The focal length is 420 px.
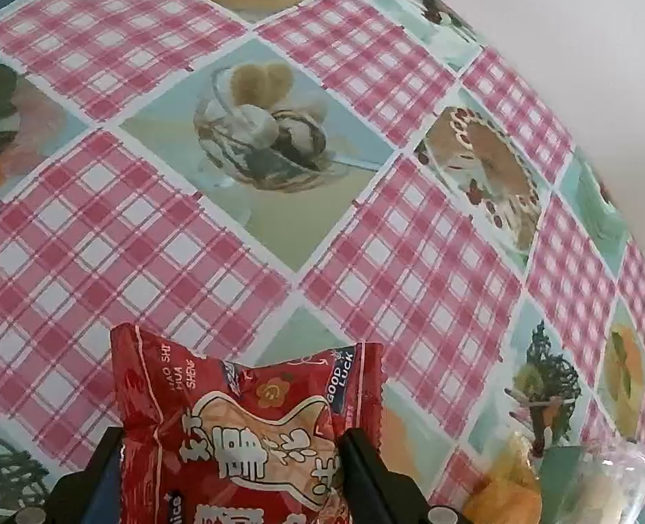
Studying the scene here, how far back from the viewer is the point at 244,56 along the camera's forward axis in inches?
9.14

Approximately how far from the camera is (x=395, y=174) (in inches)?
9.77

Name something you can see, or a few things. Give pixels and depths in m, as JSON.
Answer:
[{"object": "red packet", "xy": [244, 451], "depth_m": 0.092}]

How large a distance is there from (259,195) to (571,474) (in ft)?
0.809

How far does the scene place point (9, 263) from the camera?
0.137 m

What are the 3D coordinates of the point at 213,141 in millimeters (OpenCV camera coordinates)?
(-52, -62, 200)

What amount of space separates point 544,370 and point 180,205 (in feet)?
0.834

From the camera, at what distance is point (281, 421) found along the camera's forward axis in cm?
10.5

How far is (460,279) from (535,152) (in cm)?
18.1

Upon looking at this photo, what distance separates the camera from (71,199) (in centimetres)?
15.8

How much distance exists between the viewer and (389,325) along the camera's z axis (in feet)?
0.684

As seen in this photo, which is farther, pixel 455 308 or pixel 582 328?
pixel 582 328

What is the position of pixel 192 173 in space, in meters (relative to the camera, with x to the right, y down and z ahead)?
(-0.059, -0.043, 0.189)

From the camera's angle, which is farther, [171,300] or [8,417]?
[171,300]

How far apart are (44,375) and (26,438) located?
0.026m

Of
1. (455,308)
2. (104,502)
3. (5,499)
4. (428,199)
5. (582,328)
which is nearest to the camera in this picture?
(104,502)

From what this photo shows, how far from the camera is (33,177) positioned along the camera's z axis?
0.503 ft

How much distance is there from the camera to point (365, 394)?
0.431ft
